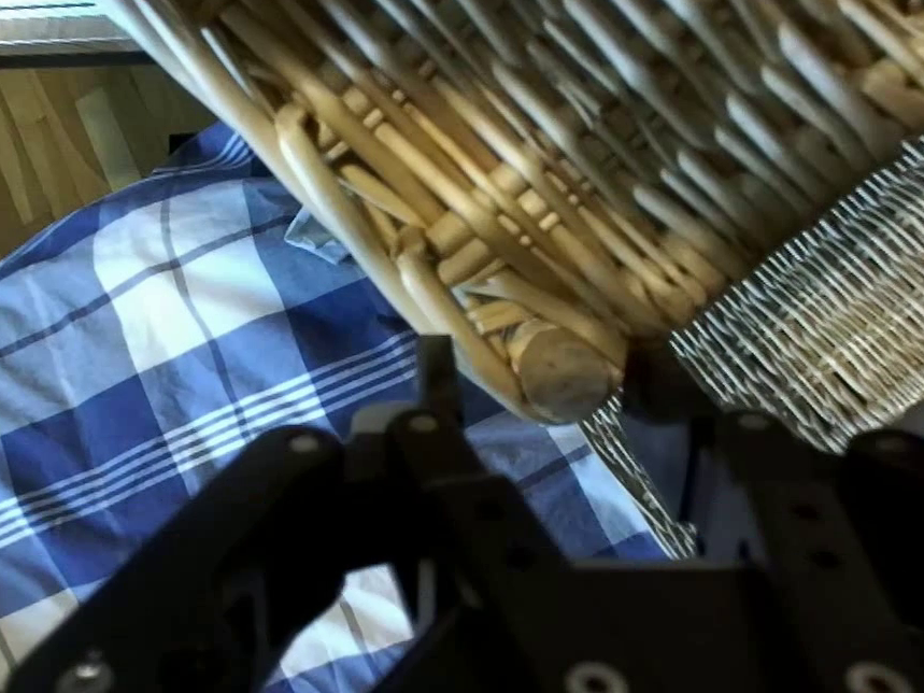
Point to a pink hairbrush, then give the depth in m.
I can't tell, because I don't see any pink hairbrush.
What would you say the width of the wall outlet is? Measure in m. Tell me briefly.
This photo doesn't show any wall outlet.
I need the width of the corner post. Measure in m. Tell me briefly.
Measured across, the corner post comes to 0.023 m.
